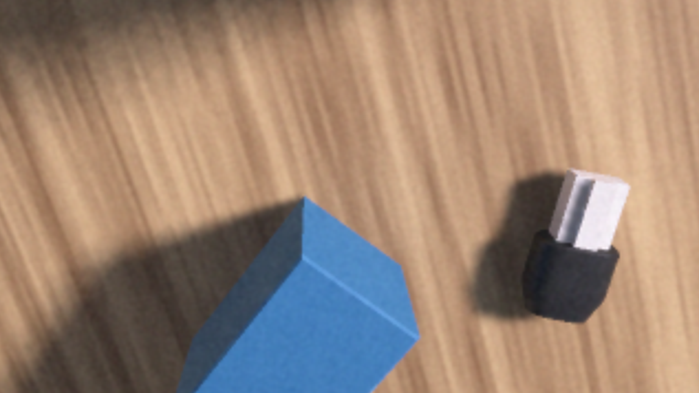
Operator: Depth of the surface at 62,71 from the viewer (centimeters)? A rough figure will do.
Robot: I'd estimate 18 centimeters.
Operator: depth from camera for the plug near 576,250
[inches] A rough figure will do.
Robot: Depth: 7 inches.
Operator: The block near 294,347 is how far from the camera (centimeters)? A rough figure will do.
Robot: That's 16 centimeters.
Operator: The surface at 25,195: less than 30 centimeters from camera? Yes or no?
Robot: Yes.
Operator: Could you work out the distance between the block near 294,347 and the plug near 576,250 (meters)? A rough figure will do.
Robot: Just about 0.07 meters.
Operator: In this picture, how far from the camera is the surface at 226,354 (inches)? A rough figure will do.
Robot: That's 6 inches.
